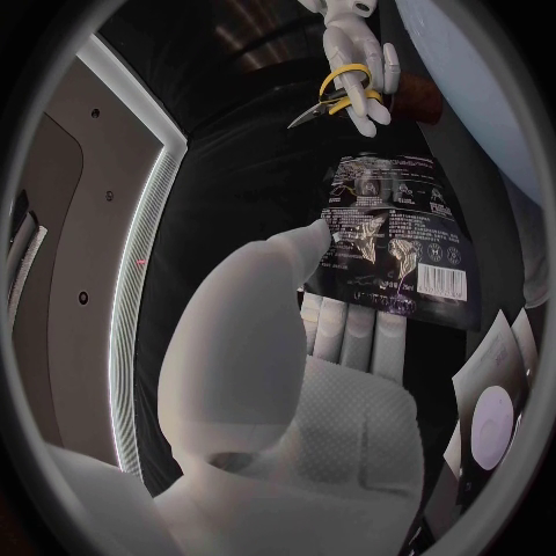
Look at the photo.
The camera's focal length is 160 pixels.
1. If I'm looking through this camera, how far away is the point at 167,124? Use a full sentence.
Relative to the camera, the point at 167,124 sits at a depth of 89.7 centimetres.
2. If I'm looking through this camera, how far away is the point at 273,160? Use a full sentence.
Relative to the camera, the point at 273,160 sits at a depth of 75.0 centimetres.
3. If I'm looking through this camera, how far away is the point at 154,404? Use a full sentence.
Relative to the camera, the point at 154,404 sits at a depth of 67.5 centimetres.
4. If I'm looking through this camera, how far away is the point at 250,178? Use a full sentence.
Relative to the camera, the point at 250,178 sits at a depth of 77.6 centimetres.
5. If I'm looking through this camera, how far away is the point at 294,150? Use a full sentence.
Relative to the camera, the point at 294,150 sits at a depth of 71.7 centimetres.
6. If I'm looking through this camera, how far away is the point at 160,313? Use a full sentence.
Relative to the camera, the point at 160,313 sits at a depth of 80.0 centimetres.
